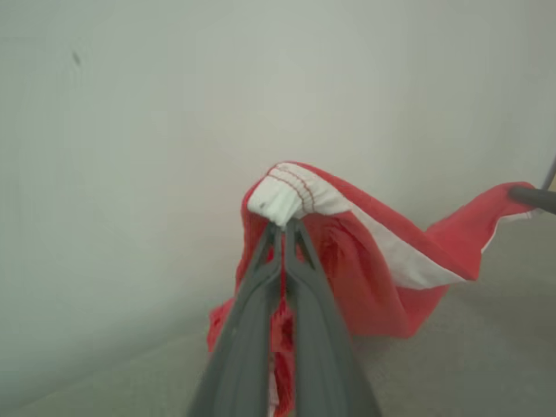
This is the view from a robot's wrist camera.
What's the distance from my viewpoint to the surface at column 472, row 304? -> Estimated at 33.7 centimeters.
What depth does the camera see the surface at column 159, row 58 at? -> I'd estimate 27.1 centimeters.
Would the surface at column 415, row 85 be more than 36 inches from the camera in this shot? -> No
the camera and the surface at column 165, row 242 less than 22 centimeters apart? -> No
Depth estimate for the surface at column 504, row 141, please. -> I'd say 67.1 centimeters.
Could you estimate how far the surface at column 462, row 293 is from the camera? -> Maybe 35.4 centimeters.
